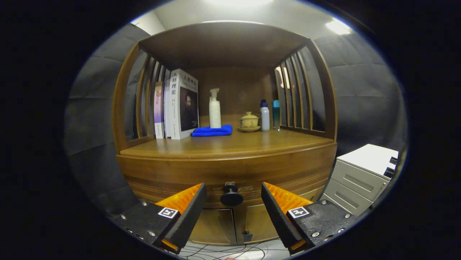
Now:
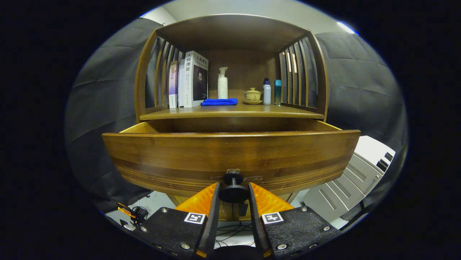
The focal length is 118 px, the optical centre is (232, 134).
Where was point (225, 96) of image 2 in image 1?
[218, 124]
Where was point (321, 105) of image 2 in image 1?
[330, 129]
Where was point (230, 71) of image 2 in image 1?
[222, 92]
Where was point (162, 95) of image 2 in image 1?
[147, 123]
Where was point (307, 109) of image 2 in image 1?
[312, 133]
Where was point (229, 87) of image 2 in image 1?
[222, 112]
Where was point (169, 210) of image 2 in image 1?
on the gripper
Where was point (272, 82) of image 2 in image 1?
[269, 103]
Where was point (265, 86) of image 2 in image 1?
[263, 110]
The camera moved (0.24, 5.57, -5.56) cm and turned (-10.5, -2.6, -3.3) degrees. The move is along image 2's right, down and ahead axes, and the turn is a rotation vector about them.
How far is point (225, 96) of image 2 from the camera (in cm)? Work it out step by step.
Match in image 1: (218, 124)
Lens distortion: too large to triangulate
Depth ≈ 47.4 cm
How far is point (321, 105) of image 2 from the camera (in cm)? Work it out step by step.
Match in image 1: (330, 129)
Lens distortion: too large to triangulate
Depth ≈ 26.1 cm
